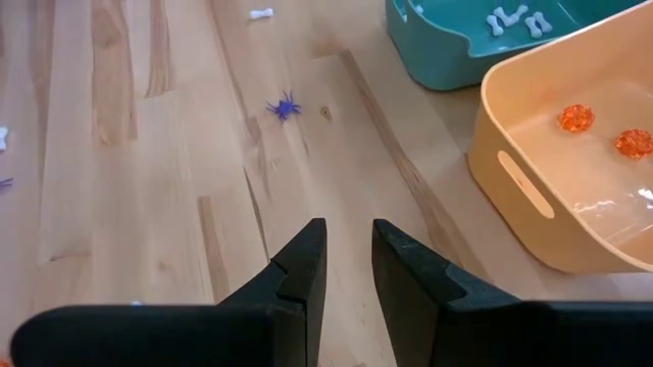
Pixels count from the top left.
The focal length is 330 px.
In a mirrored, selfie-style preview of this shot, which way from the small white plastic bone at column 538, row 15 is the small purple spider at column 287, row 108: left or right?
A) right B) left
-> A)
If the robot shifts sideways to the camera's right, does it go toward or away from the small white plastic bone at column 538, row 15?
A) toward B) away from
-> A)
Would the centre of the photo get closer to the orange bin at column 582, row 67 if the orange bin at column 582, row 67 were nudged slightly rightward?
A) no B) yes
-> A)
